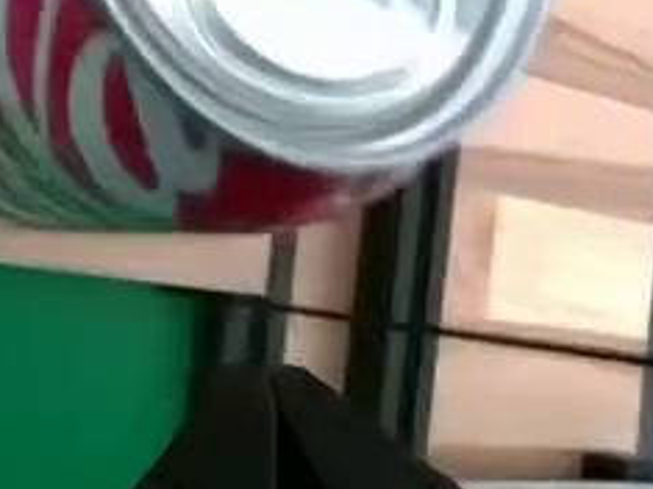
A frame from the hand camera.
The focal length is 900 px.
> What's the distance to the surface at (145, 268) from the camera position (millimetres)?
approx. 196 mm
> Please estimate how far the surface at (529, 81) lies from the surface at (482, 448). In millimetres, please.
approx. 127 mm
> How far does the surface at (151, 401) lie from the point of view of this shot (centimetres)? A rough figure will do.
approx. 25 cm
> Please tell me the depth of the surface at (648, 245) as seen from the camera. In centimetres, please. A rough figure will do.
approx. 36 cm
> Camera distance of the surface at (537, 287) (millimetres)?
approx. 333 mm
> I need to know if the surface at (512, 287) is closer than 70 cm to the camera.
yes
